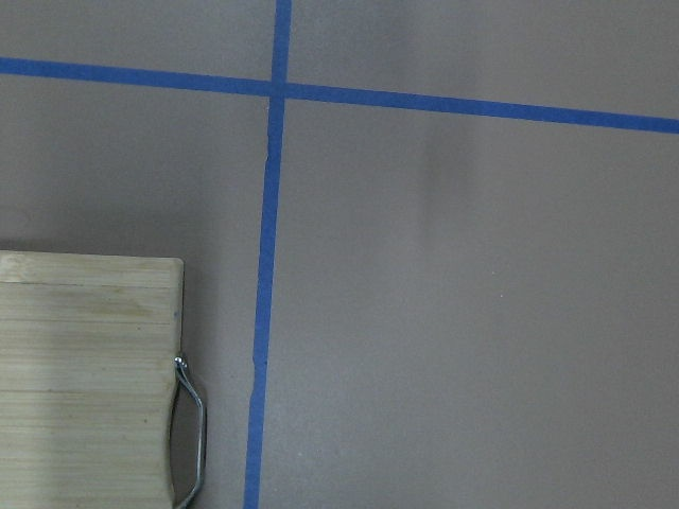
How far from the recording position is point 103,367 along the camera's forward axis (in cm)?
31.0

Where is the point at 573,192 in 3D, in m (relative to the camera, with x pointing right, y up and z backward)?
(0.167, 0.044, -0.353)

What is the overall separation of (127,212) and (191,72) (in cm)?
10.2

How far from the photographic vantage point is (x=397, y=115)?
1.111 feet

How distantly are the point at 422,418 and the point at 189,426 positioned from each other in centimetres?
16.2

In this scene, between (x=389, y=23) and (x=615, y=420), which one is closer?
(x=389, y=23)

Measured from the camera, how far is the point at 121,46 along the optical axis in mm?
319

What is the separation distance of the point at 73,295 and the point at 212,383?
10.5cm

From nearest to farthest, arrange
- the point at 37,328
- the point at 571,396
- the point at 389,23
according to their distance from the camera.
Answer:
the point at 37,328
the point at 389,23
the point at 571,396

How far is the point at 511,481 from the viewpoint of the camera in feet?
1.18

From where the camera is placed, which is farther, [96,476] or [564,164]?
[564,164]

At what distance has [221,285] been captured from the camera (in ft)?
1.09

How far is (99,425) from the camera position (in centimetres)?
31.1

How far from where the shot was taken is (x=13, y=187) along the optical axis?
31.7 centimetres

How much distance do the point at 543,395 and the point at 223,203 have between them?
26.7 centimetres

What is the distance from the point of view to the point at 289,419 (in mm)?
341

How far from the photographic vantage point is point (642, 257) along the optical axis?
360 millimetres

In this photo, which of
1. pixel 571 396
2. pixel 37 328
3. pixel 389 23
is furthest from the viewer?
pixel 571 396

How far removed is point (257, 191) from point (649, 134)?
0.29 metres

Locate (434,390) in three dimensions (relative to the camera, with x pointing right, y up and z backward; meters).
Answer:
(0.067, -0.098, -0.350)

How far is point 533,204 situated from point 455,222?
0.190 feet

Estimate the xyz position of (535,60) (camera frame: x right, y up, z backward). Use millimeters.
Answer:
(137, 136, -346)

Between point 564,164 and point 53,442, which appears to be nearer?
point 53,442
